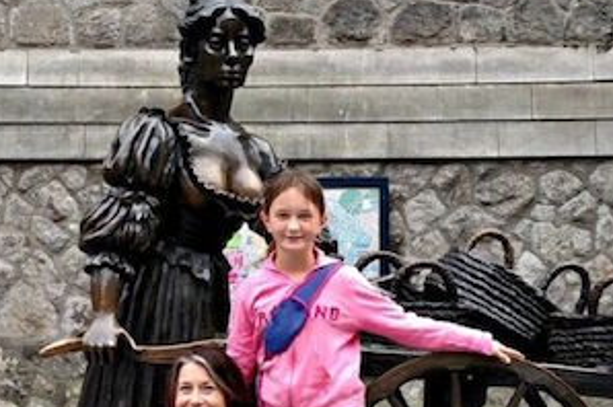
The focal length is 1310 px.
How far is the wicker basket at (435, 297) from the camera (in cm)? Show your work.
Edges: (391, 277), (471, 325)
True span ~ 28.4 cm
Span in the image = sqrt((471 - 391)**2 + (325 - 277)**2) = 93 px
Depth = focal length * true span / span in the image = 1310 * 28.4 / 93 = 400.0 cm
